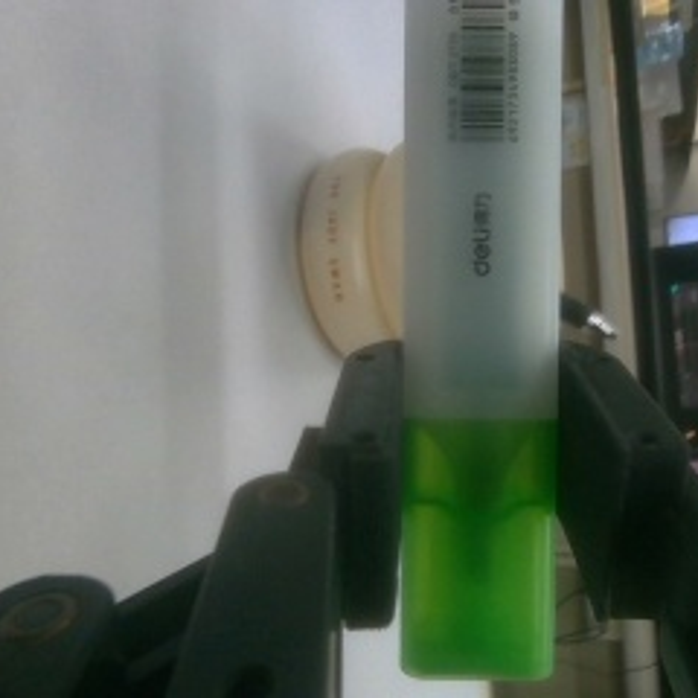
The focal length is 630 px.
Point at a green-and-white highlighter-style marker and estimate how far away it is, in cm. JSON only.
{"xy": [484, 65], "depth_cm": 8.4}
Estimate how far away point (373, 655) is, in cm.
30.8
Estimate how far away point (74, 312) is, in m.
0.162
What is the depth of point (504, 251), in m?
0.084
